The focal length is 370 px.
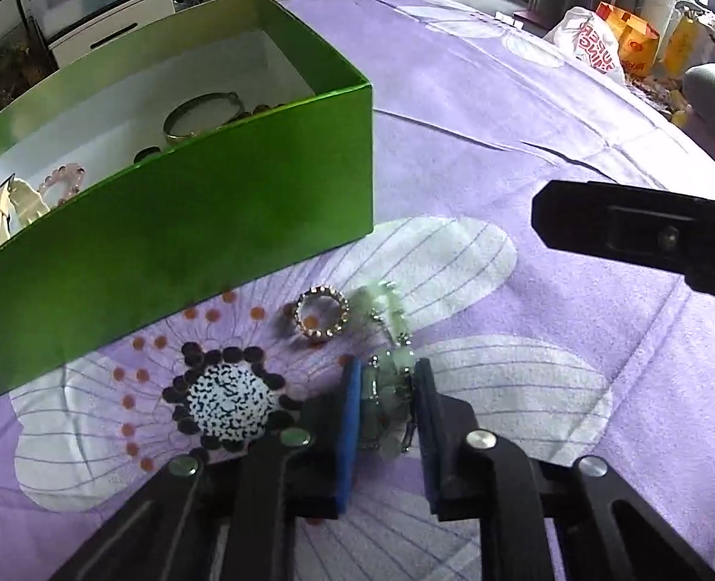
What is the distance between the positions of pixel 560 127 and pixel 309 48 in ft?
0.58

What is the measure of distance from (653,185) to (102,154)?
39.3cm

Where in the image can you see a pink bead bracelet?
(67, 176)

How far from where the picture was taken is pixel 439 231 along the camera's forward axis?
0.16m

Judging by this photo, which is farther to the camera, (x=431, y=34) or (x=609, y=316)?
(x=431, y=34)

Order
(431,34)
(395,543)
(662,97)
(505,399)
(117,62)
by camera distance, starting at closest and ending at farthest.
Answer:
(395,543) → (505,399) → (117,62) → (431,34) → (662,97)

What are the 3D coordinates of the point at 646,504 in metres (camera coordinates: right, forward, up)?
(0.057, 0.047, -0.045)

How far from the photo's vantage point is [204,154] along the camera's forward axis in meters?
0.09

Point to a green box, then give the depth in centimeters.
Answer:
(158,231), 10.7 centimeters

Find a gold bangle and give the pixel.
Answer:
(201, 115)

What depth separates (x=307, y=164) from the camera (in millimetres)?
115

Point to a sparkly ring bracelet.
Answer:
(321, 312)

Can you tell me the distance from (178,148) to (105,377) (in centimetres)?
10.8

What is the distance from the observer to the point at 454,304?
0.14 meters

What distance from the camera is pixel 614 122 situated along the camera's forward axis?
8.55 inches

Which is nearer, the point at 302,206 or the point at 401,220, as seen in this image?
the point at 302,206

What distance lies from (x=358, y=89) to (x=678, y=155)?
0.28 meters

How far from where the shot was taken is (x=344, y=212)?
142 mm

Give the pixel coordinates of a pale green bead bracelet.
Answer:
(389, 374)

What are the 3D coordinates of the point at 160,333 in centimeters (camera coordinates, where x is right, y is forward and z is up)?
(-8.5, 14.1, -1.9)

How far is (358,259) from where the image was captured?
157 millimetres

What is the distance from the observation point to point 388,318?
137 mm
